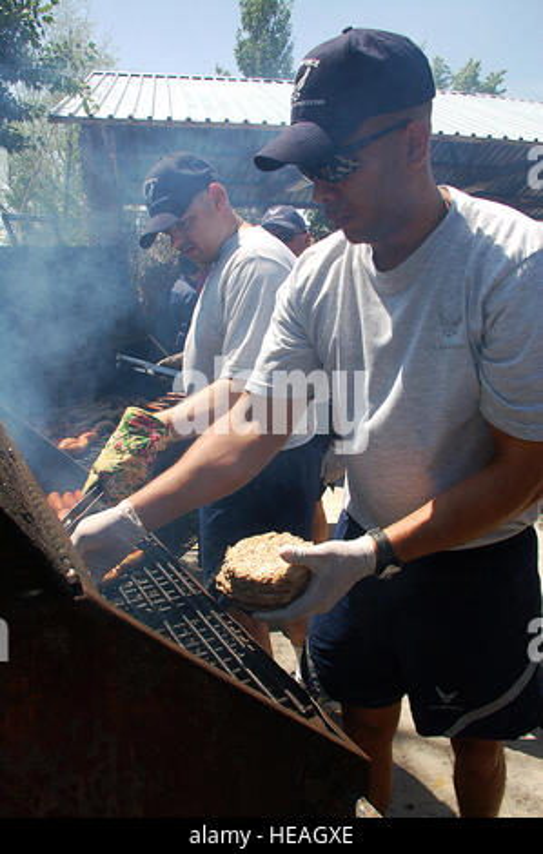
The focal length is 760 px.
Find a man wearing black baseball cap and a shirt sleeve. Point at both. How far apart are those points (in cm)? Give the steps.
Man wearing black baseball cap: at (217, 369), depth ~ 169.3 cm
Shirt sleeve: at (249, 313), depth ~ 156.3 cm
Difference in the image plane ~ 13.1 cm
Depth difference = 169.3 - 156.3 = 13.0 cm
Total distance = sqrt(difference in the image plane**2 + depth difference**2) = sqrt(13.1**2 + 13.0**2) = 18.5 cm
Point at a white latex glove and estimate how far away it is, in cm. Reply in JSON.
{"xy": [325, 575], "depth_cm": 110.8}
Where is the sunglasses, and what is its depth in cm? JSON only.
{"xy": [345, 158], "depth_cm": 102.0}
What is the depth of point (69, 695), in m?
0.820
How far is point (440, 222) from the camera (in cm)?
105.5
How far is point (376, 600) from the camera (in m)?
1.236
